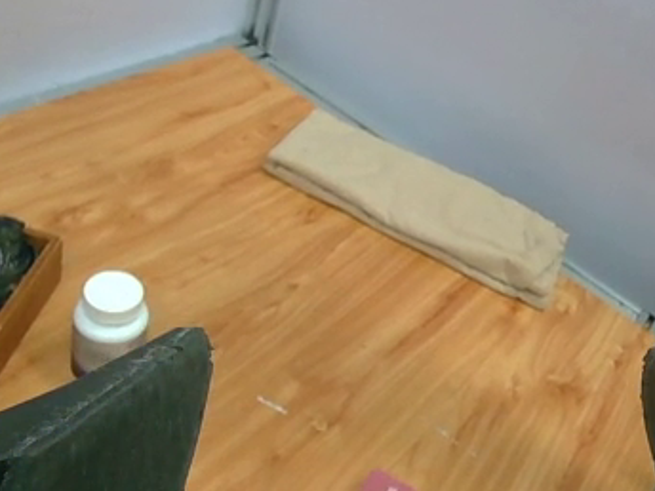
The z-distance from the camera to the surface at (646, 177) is 814 mm.
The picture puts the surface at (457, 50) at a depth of 897 mm.
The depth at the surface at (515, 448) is 622 mm.
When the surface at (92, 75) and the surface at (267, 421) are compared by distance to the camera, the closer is the surface at (267, 421).
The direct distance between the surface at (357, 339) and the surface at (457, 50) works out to 416 mm.
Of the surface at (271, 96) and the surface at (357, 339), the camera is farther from the surface at (271, 96).
